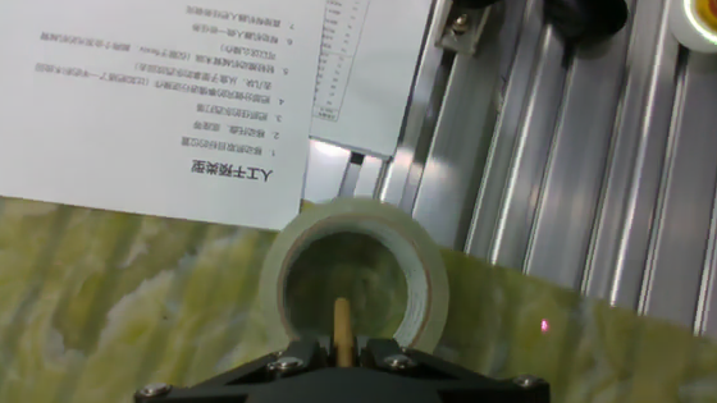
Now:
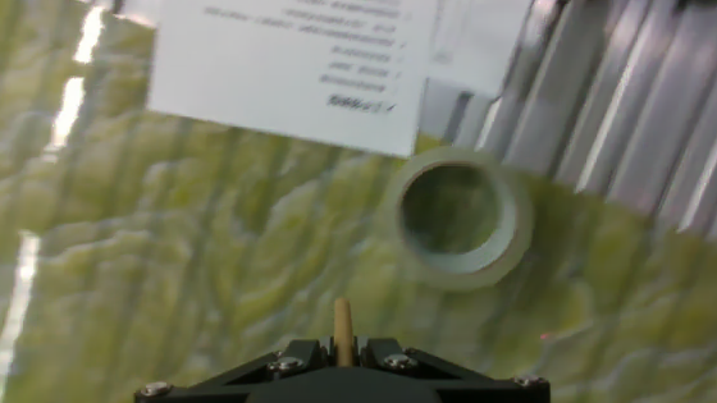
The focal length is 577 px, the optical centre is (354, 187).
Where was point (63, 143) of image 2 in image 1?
out of view
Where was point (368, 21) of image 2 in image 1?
[239, 76]
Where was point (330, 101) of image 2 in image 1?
[194, 168]
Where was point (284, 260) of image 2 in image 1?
[125, 384]
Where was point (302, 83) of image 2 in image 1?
[157, 149]
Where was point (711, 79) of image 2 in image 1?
[609, 138]
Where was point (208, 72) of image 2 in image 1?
[31, 137]
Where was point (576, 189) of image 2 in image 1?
[489, 263]
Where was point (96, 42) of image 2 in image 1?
out of view
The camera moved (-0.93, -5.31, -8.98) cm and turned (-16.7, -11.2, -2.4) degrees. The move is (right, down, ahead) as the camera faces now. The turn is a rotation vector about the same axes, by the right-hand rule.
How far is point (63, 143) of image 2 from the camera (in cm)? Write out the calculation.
Match in image 1: out of view, so can't triangulate
Estimated depth: about 47.3 cm
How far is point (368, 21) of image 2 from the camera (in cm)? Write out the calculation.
Match in image 1: (239, 76)
Lens distortion: small
Without the rotation = (239, 76) rotated by (16.7, 11.2, 2.4) degrees = (357, -114)
Shift in y = -114 - 21 = -135 px
Pixels from centre = -114 - 187 = -301 px
Depth = (focal length * move down - pixels from centre * move ahead) / shift = (577 * (-5.31) - (-301) * (-8.98)) / (-135) = (-3063.87 - 2702.98) / (-135) = -5766.85 / (-135) = 42.7 cm
